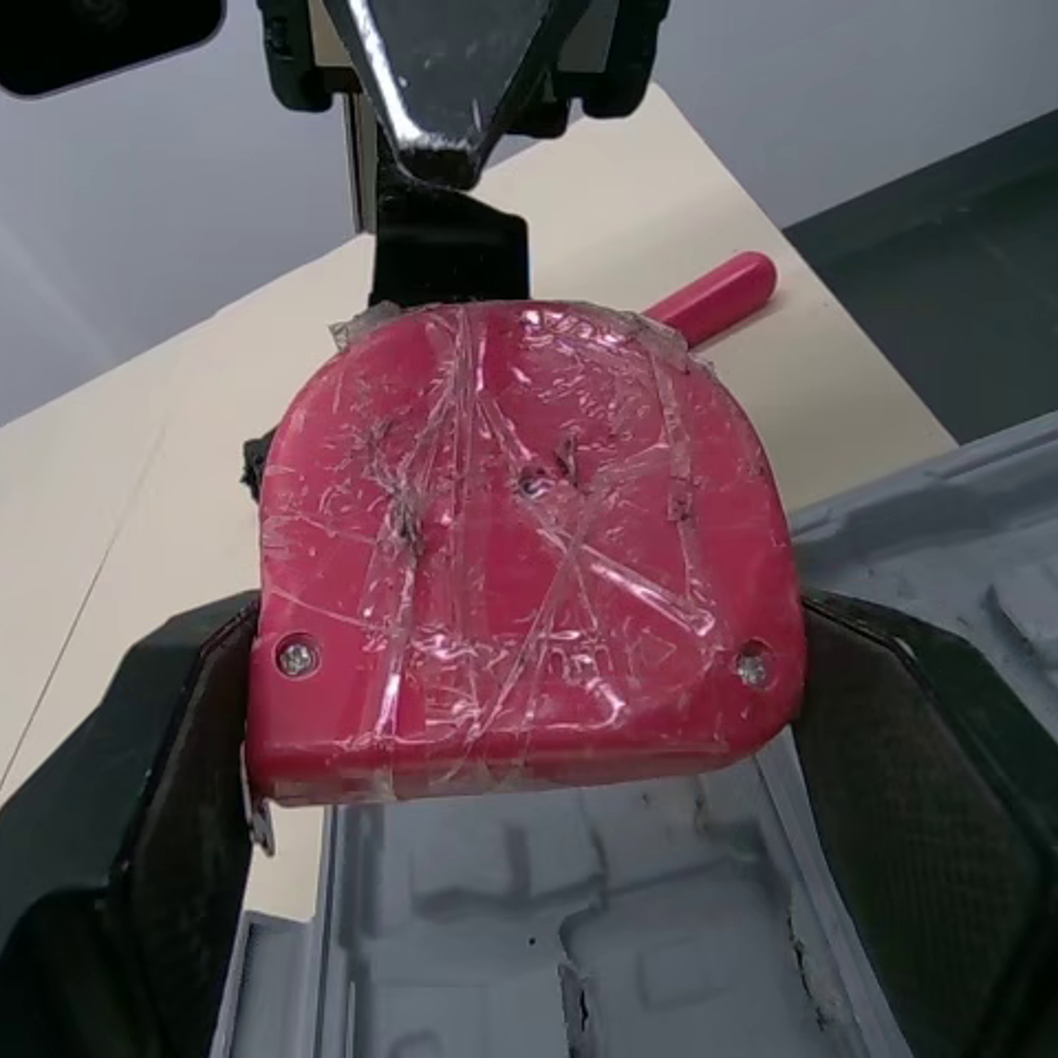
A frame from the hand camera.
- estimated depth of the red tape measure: 88 millimeters.
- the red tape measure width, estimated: 55 millimeters.
